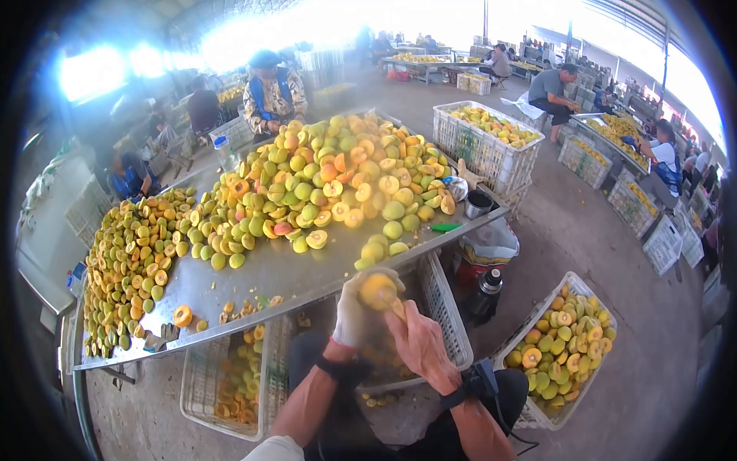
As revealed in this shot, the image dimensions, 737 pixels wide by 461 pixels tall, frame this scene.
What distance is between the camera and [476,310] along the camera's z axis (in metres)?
0.82

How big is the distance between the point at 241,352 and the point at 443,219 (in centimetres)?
97.3

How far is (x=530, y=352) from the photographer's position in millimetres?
541

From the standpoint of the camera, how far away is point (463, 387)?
29.1 cm

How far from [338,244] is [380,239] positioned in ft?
0.44

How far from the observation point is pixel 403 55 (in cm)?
458.5

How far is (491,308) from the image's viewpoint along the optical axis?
790mm

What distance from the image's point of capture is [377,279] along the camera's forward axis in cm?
37.7

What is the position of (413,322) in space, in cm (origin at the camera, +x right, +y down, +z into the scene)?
(7.0, 14.5, 34.7)

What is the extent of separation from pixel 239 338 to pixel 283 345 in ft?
0.90

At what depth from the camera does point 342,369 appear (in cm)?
35.6

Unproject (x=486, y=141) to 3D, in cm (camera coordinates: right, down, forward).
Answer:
(54.5, -41.6, 94.5)

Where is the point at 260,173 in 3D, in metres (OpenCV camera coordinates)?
(-0.399, -0.210, 0.794)

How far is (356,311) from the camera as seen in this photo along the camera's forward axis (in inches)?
14.27

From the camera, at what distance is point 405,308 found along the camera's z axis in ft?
1.20
